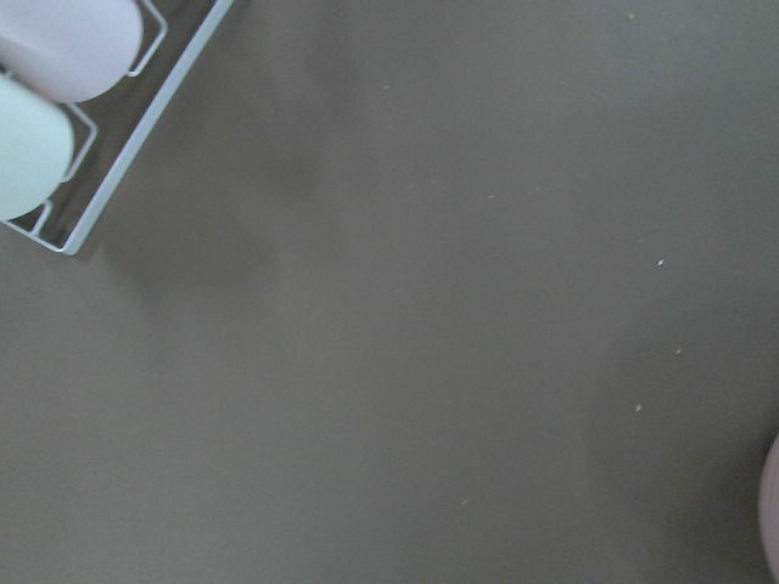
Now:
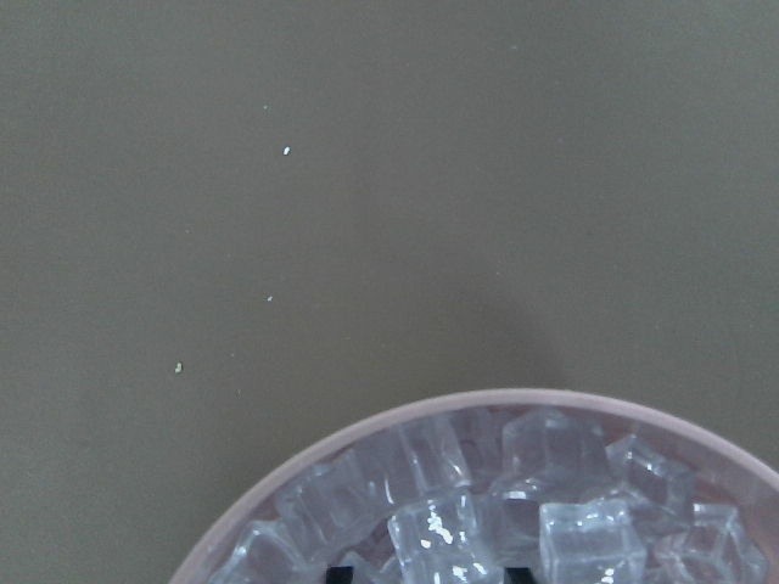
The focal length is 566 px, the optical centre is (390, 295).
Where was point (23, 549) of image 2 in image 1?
[583, 541]
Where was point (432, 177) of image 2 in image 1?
[748, 252]
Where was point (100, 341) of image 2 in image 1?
[590, 401]
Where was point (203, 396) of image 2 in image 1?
[661, 416]
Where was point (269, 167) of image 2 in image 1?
[655, 272]
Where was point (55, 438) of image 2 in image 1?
[582, 467]
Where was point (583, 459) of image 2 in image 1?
out of view
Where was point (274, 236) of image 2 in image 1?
[670, 311]
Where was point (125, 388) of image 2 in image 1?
[614, 425]
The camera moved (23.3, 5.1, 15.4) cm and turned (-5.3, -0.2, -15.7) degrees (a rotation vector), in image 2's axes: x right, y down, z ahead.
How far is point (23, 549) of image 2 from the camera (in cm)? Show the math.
Same point in image 1: (583, 541)
Lens distortion: small
Without the rotation = (583, 541) rotated by (5.3, 0.2, 15.7) degrees = (514, 523)
Shift in x = 514 - 23 = 491 px
Pixels from centre = 514 - 390 = 124 px
Depth = (focal length * move right - pixels from centre * move ahead) / shift = (566 * 23.3 - 124 * 15.4) / 491 = (13187.8 - 1909.6) / 491 = 11278.2 / 491 = 23.0 cm
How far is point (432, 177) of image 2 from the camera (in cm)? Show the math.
Same point in image 1: (748, 252)
Lens distortion: small
Without the rotation = (748, 252) rotated by (5.3, 0.2, 15.7) degrees = (757, 299)
Shift in x = 757 - 432 = 325 px
Pixels from centre = 757 - 390 = 367 px
Depth = (focal length * move right - pixels from centre * move ahead) / shift = (566 * 23.3 - 367 * 15.4) / 325 = (13187.8 - 5651.8) / 325 = 7536 / 325 = 23.2 cm
